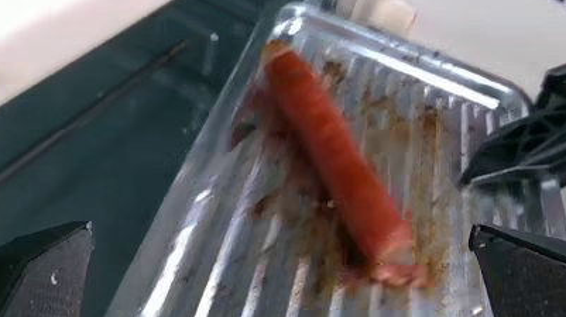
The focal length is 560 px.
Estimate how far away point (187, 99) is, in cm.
32.3
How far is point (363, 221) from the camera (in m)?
0.189
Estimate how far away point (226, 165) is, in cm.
21.2
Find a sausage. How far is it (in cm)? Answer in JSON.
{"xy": [377, 226], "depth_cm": 18.6}
